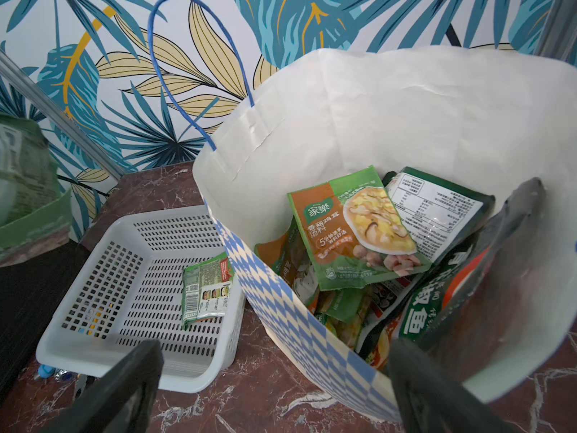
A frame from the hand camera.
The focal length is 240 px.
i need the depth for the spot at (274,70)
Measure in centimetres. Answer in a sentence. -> The distance from the camera to the spot at (274,70) comes out to 56.5 cm.
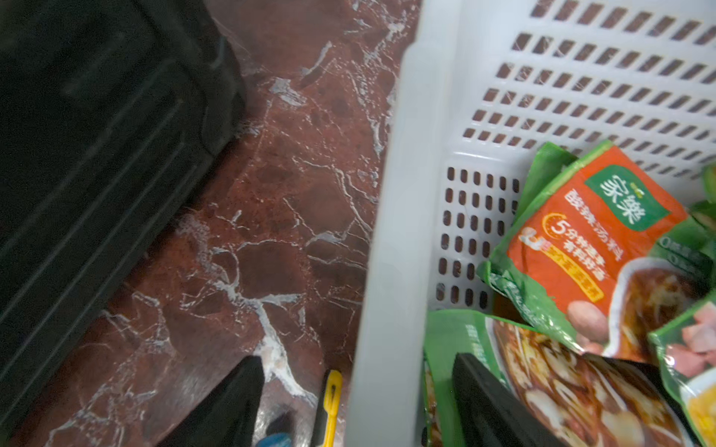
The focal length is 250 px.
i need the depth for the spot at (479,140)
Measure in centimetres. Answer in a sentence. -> The distance from the camera to the spot at (479,140) comes out to 17.0 cm.
